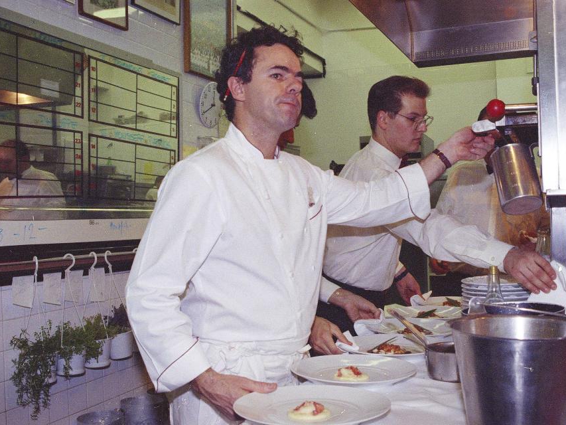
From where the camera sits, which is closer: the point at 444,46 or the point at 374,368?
the point at 374,368

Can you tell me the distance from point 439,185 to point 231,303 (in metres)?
4.79

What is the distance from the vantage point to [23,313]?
2810 mm

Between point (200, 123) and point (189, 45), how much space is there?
21.2 inches

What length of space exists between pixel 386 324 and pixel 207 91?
8.47ft

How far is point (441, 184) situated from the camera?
241 inches

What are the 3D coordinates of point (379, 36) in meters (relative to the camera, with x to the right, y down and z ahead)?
(1.12, -2.03, 6.79)

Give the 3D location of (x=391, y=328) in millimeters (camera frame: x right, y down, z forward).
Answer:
(393, 418, 2115)

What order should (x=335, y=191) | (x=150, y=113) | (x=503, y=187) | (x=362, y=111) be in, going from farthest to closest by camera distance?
(x=362, y=111)
(x=150, y=113)
(x=335, y=191)
(x=503, y=187)

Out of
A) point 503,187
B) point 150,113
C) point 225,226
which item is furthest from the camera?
point 150,113

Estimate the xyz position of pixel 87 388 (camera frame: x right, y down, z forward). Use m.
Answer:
(-1.03, 0.93, 3.13)

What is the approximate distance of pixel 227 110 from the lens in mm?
2128

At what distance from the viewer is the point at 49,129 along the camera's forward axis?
2862mm

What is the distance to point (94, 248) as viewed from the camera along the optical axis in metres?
3.18

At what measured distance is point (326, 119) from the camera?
6.54m

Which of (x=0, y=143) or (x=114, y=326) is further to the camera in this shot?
(x=114, y=326)

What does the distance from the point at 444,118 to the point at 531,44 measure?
4964 millimetres

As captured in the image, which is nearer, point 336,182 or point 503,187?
point 503,187

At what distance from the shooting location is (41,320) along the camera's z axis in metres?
2.89

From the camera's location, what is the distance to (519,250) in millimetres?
1824

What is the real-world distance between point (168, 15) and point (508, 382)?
11.4ft

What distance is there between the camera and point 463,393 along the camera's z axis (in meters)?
1.02

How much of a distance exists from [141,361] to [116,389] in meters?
0.23
